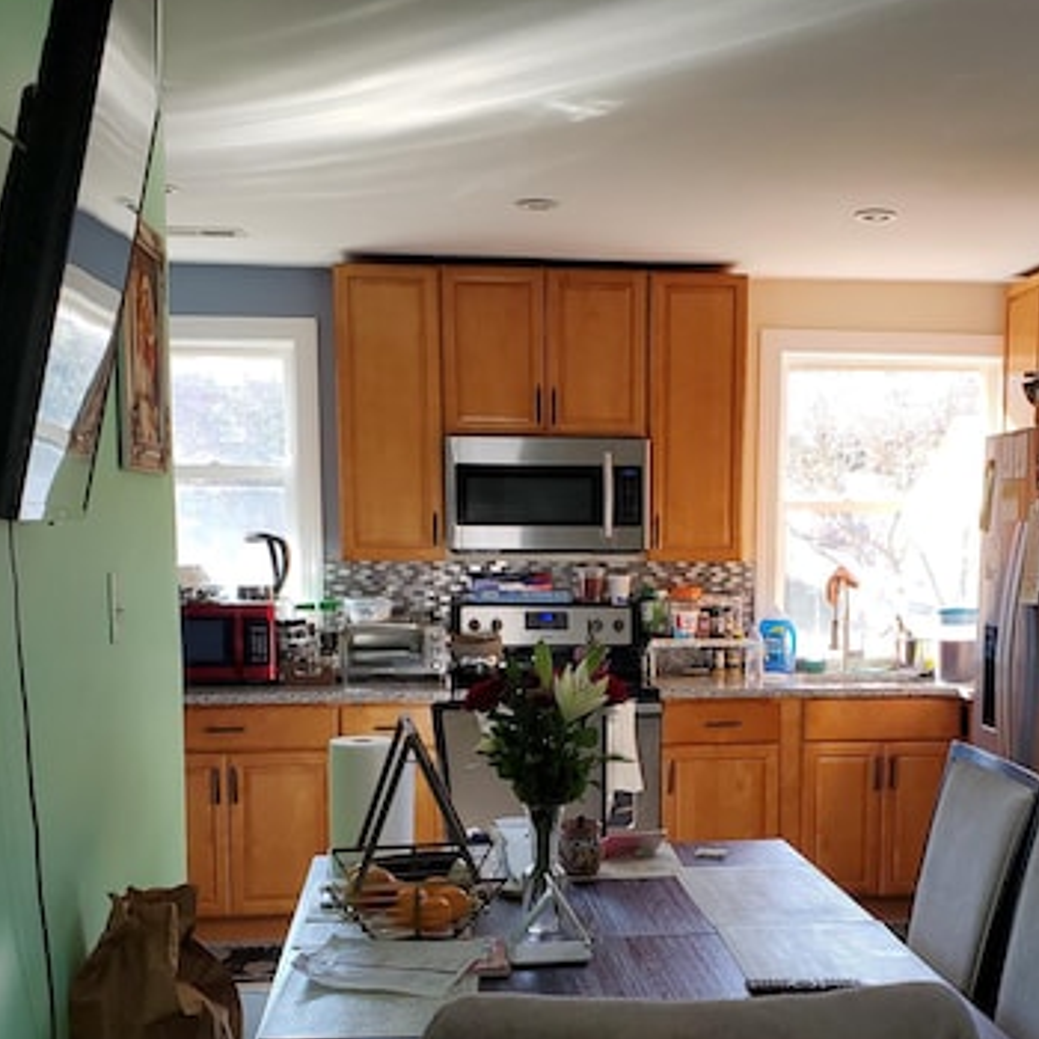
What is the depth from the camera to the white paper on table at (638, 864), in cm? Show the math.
Edges: (598, 872), (680, 865)
True size parallel to the image plane ≈ 15.6 cm
Apparent size = √((680 − 598)² + (872 − 865)²) = 82 px
Focal length ≈ 1300 px
Distance from the camera = focal length × true size ÷ apparent size = 1300 × 15.6 ÷ 82 = 247.3 cm
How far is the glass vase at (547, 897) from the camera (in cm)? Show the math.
Edges: (540, 808), (550, 966)
True size parallel to the image plane ≈ 24.1 cm
Apparent size = √((550 − 540)² + (966 − 808)²) = 158 px
Distance from the camera = focal length × true size ÷ apparent size = 1300 × 24.1 ÷ 158 = 198.3 cm
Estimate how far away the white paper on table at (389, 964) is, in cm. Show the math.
Edges: (293, 964), (476, 969)
True size parallel to the image plane ≈ 26.0 cm
Apparent size = √((476 − 293)² + (969 − 964)²) = 183 px
Distance from the camera = focal length × true size ÷ apparent size = 1300 × 26.0 ÷ 183 = 184.7 cm
